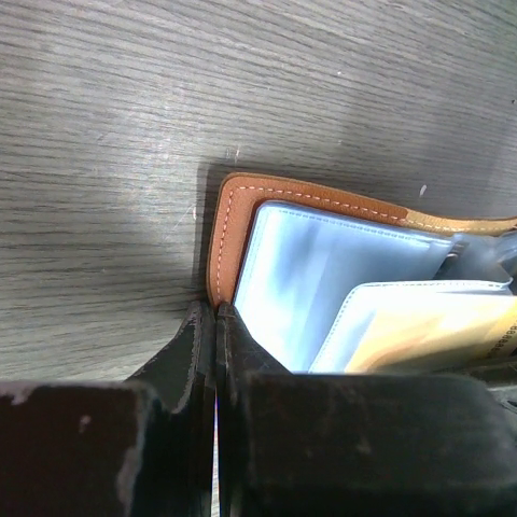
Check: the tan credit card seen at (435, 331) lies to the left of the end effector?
no
